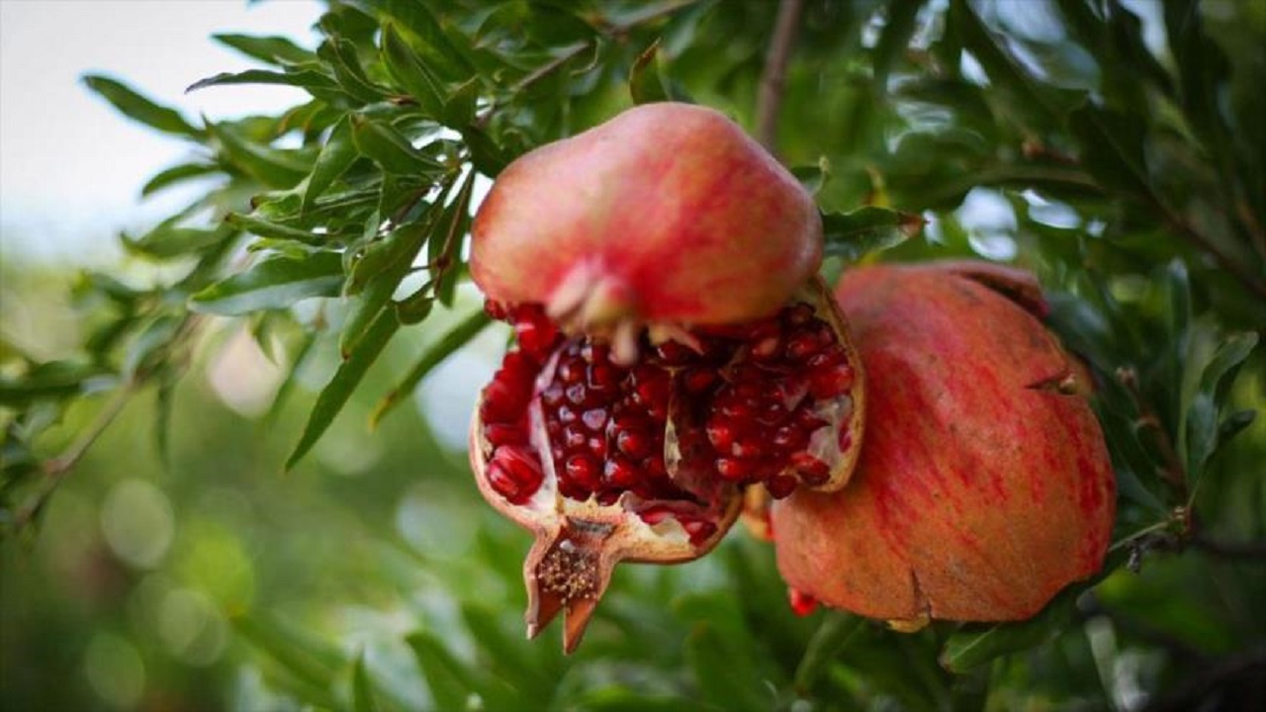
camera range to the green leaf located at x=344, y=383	43.5 cm
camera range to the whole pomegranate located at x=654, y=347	42.9 cm
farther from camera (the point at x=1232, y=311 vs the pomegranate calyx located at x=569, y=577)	the point at x=1232, y=311
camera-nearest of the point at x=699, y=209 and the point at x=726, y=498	the point at x=699, y=209
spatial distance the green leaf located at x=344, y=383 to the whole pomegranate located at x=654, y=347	7.2 cm
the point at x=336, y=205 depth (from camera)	42.6 cm
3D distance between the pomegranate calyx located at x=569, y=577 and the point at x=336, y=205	9.9 cm
